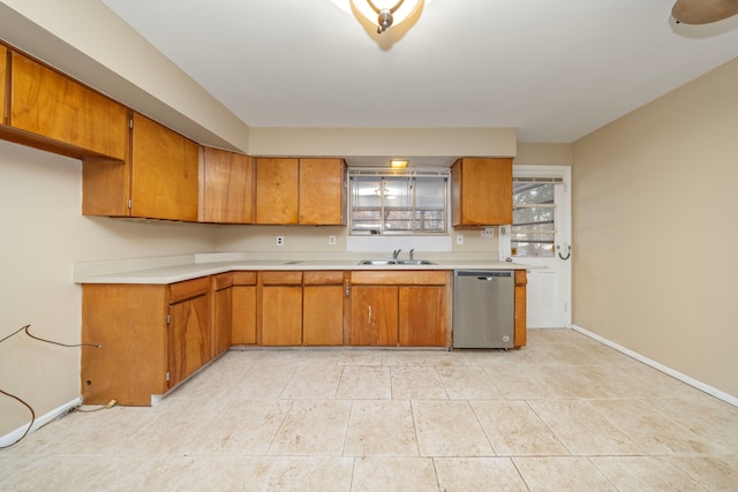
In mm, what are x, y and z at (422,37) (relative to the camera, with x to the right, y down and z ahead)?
(329, -1281, 1713)

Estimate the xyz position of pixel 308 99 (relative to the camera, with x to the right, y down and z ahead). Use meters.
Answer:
(-0.53, -1.29, 2.46)

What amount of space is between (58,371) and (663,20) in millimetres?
4268

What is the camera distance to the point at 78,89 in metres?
1.65

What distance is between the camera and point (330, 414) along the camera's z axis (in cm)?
186

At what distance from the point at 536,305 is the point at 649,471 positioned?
7.65 ft

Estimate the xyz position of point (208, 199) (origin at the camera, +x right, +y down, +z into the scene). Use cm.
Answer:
(-162, -46, 280)

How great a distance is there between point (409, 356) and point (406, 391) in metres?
0.65

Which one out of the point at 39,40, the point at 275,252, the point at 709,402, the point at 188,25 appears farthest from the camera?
the point at 275,252

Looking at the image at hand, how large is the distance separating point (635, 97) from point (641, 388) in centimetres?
244

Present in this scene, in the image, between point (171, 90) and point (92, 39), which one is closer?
point (92, 39)

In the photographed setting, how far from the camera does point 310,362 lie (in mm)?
2652

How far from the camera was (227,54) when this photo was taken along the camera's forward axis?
1.89 m

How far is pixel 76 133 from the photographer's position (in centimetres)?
164

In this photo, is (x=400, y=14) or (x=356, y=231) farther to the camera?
(x=356, y=231)

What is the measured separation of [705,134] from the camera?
2125mm

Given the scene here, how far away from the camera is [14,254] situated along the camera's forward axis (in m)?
1.58

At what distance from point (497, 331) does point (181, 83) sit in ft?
11.4

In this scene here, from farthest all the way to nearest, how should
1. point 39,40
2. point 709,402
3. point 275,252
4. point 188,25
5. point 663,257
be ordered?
point 275,252
point 663,257
point 709,402
point 188,25
point 39,40

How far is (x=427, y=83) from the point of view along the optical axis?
220 centimetres

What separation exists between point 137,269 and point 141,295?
52cm

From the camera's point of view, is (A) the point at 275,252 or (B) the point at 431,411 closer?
(B) the point at 431,411

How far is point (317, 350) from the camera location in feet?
9.61
